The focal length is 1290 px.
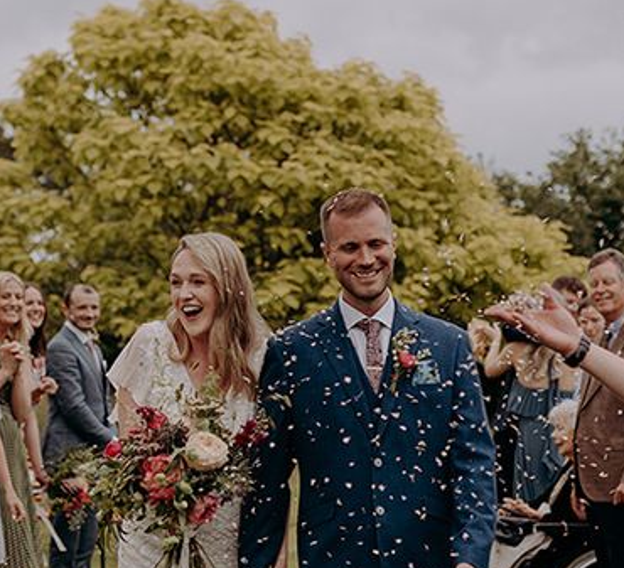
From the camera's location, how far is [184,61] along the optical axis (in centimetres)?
2554

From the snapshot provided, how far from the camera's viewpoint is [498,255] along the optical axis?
24.8m

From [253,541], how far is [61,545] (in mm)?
5498

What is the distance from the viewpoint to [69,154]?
89.0 feet

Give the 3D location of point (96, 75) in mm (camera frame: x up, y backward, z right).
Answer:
(4227, -26483, -4364)

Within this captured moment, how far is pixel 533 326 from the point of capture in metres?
3.75

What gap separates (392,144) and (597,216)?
15.9 metres

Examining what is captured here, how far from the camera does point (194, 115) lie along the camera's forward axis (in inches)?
1002

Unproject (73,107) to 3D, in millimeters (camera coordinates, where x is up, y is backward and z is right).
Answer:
(3628, -26741, -4903)

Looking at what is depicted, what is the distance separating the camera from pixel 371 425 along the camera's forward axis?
14.2 ft

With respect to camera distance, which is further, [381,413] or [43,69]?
[43,69]

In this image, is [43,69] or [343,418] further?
[43,69]

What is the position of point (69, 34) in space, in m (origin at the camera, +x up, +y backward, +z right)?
(5.11, -26.84, -4.97)

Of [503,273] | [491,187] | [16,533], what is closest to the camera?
[16,533]

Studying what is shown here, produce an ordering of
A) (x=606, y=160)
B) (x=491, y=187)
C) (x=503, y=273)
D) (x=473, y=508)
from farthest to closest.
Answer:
(x=606, y=160) > (x=491, y=187) > (x=503, y=273) > (x=473, y=508)

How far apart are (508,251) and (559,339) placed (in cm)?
2202

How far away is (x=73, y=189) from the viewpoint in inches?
1047

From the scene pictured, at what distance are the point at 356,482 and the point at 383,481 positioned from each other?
9cm

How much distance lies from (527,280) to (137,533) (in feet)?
71.4

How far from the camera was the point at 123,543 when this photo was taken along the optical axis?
4.65 m

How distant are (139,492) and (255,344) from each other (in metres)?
0.73

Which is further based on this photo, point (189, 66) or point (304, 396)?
point (189, 66)

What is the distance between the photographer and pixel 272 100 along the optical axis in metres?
25.9
